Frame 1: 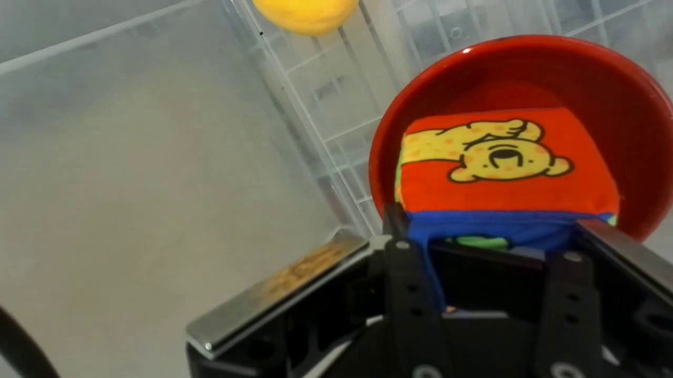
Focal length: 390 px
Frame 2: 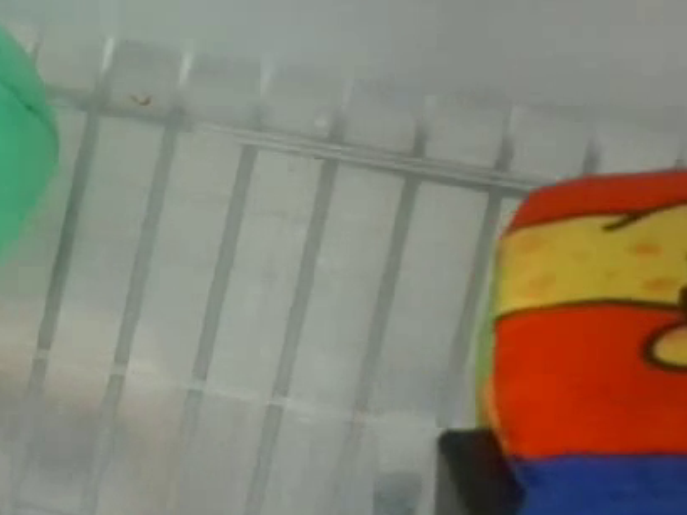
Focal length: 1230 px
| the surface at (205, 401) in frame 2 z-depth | 295 mm |
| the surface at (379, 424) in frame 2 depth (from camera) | 290 mm |
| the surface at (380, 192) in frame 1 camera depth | 259 mm |
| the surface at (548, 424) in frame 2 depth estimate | 133 mm |
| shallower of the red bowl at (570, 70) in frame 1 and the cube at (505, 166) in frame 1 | The cube |
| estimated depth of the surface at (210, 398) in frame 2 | 295 mm |
